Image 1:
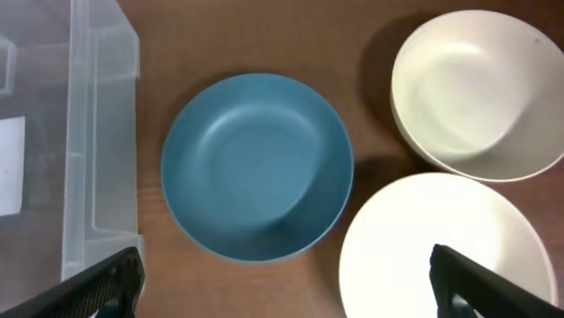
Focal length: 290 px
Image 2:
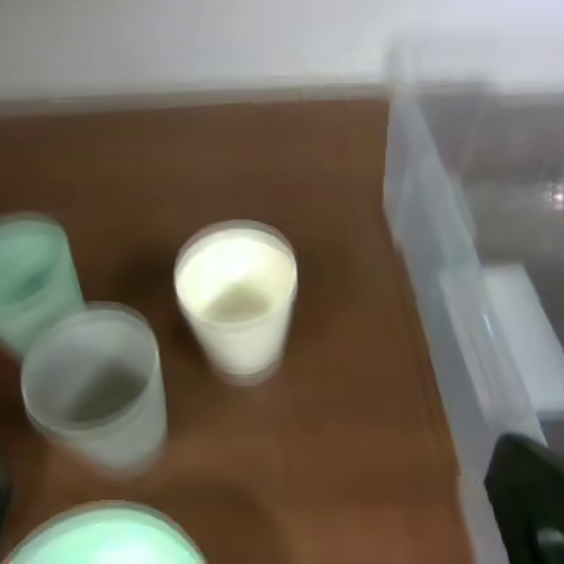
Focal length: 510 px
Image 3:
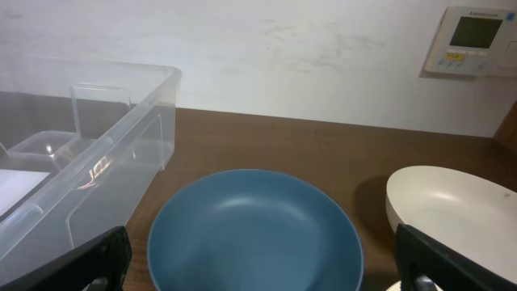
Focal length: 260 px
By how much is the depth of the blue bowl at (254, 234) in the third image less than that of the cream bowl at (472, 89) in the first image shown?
53 millimetres
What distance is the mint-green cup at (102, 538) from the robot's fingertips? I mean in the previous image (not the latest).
About 222 millimetres
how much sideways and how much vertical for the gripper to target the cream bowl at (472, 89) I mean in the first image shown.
Right by 247 millimetres; up by 0 millimetres
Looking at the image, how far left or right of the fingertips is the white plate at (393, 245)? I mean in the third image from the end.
Right by 128 millimetres
